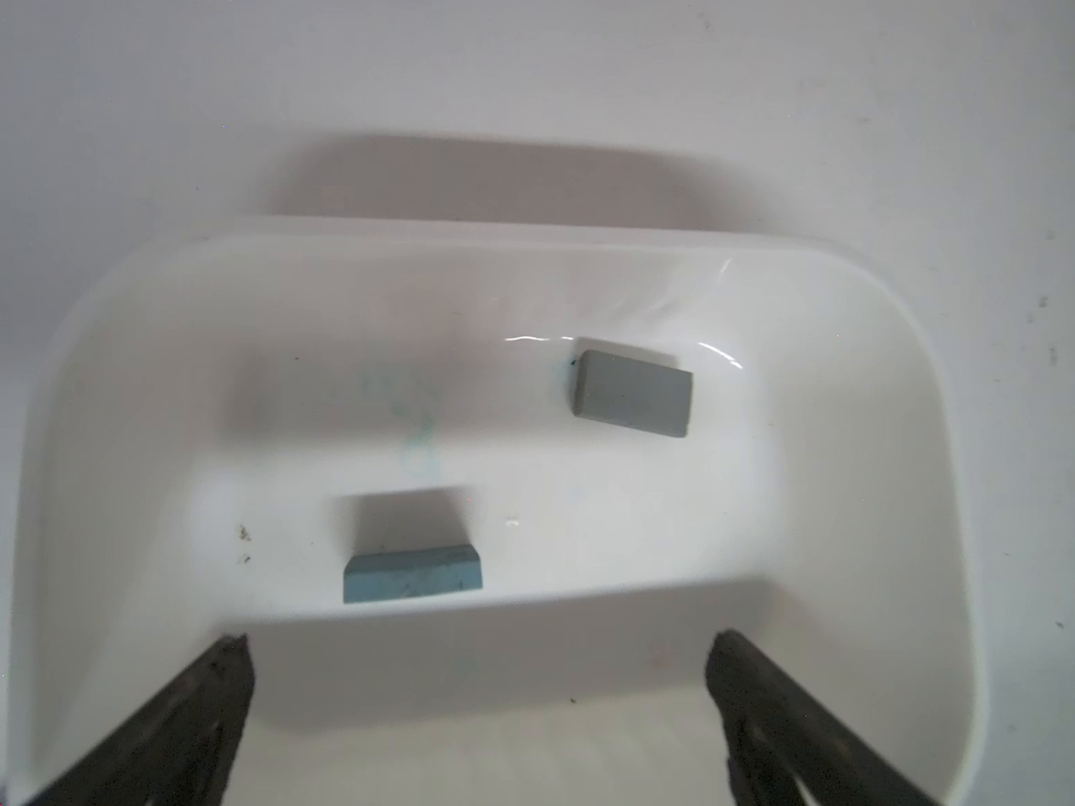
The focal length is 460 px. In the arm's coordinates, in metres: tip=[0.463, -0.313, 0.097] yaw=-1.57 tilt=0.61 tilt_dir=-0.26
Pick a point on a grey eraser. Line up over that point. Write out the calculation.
Grey eraser: pixel (629, 393)
Where the gripper would land: (444, 582)
Error right in the image ≈ 0.073 m
Error up in the image ≈ 0.059 m
Image right, in the arm's axes = (cos(yaw), sin(yaw)) = (cos(-1.57), sin(-1.57)) = (0.001, -1.000)
Image up, in the arm's axes = (-sin(yaw), cos(yaw)) = (1.000, 0.001)
Move = error right × image right + error up × image up = 0.073 × (0.001, -1.000) + 0.059 × (1.000, 0.001) = (0.059, -0.073) m
New position = tip + move = (0.463, -0.313) + (0.059, -0.073) = (0.522, -0.386) m
Distance to move = √(0.059² + (-0.073)²) = 0.094 m
Lined up before moving (within 0.02 m)? 0.094 ≥ 0.02, so no
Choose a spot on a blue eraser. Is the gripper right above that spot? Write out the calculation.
Blue eraser: pixel (414, 574)
Where the gripper would land: (444, 582)
Error right in the image ≈ -0.009 m
Error up in the image ≈ 0.003 m
Image right, in the arm's axes = (cos(yaw), sin(yaw)) = (cos(-1.57), sin(-1.57)) = (0.001, -1.000)
Image up, in the arm's axes = (-sin(yaw), cos(yaw)) = (1.000, 0.001)
Move = error right × image right + error up × image up = -0.009 × (0.001, -1.000) + 0.003 × (1.000, 0.001) = (0.003, 0.009) m
New position = tip + move = (0.463, -0.313) + (0.003, 0.009) = (0.466, -0.304) m
Distance to move = √(0.003² + 0.009²) = 0.009 m
Lined up (within 0.02 m)? 0.009 < 0.02, so yes
